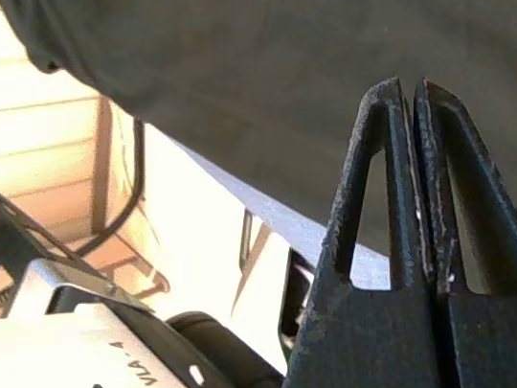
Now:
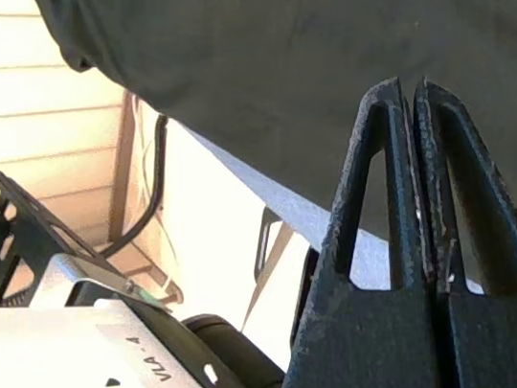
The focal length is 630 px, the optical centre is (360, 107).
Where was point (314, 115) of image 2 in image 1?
[287, 120]
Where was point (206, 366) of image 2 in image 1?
[191, 367]
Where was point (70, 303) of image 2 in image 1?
[51, 309]
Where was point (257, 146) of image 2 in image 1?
[231, 150]
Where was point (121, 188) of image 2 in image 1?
[101, 178]
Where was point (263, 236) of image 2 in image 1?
[246, 229]
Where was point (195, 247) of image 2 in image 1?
[179, 237]
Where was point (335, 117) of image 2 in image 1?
[308, 122]
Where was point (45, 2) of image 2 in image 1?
[7, 4]
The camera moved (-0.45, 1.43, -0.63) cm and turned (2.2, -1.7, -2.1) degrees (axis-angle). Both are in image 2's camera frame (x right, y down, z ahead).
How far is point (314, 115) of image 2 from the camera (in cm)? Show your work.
Same point in image 1: (287, 120)
Lens distortion: small
With the camera's turn undone = (287, 120) rotated by (-2.2, 1.7, 2.1) degrees = (305, 142)
Disparity in y = 142 - 115 = 27 px
Pixels from centre = 142 - 107 = 35 px
Depth = (focal length * move down - pixels from centre * move ahead) / disparity = (630 * 1.43 - 35 * (-0.63)) / 27 = (900.9 - (-22.05)) / 27 = 922.95 / 27 = 34.2 cm
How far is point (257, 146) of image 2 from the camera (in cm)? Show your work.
Same point in image 1: (231, 150)
Lens distortion: small
With the camera's turn undone = (231, 150) rotated by (-2.2, 1.7, 2.1) degrees = (248, 170)
Disparity in y = 170 - 146 = 24 px
Pixels from centre = 170 - 107 = 63 px
Depth = (focal length * move down - pixels from centre * move ahead) / disparity = (630 * 1.43 - 63 * (-0.63)) / 24 = (900.9 - (-39.69)) / 24 = 940.59 / 24 = 39.2 cm
